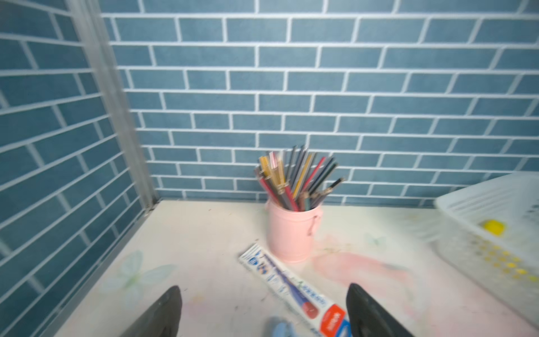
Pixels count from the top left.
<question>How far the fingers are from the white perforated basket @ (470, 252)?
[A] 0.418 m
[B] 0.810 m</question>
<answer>A</answer>
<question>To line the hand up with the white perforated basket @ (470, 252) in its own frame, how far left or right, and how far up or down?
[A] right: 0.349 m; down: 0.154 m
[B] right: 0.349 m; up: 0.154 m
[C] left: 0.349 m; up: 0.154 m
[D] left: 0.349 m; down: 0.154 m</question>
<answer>A</answer>
